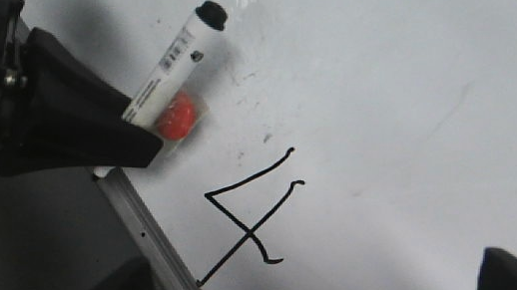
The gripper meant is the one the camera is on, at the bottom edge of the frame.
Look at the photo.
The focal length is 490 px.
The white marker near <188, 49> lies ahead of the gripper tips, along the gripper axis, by 14.5 centimeters.
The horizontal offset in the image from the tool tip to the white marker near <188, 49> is 6.3 centimeters left.
